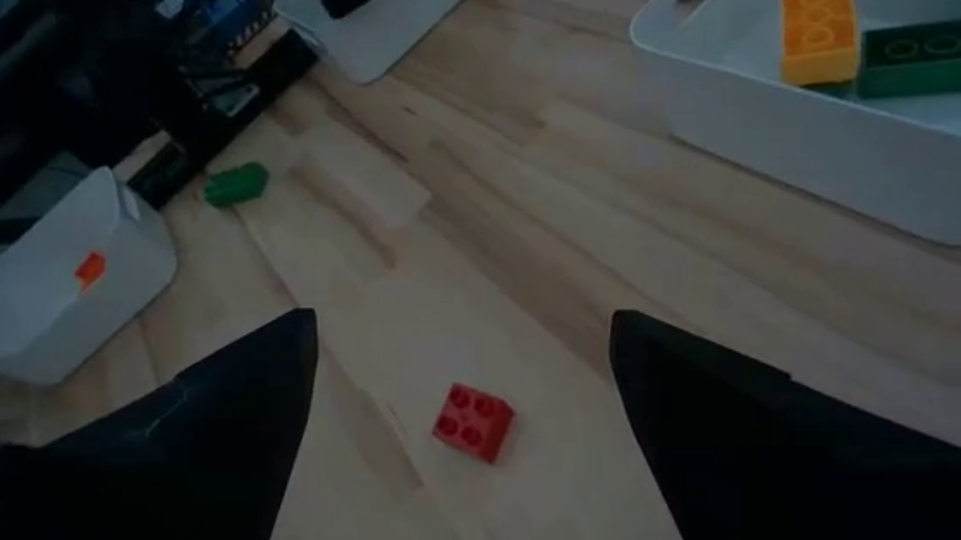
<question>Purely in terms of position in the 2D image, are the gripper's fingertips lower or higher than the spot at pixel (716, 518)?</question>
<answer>Higher.</answer>
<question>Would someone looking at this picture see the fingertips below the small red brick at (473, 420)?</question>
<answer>No.</answer>
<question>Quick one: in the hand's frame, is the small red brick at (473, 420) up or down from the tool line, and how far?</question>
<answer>142 millimetres down.</answer>
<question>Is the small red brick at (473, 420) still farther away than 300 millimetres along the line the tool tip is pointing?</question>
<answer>No.</answer>
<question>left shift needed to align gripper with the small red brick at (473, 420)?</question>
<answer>No.</answer>
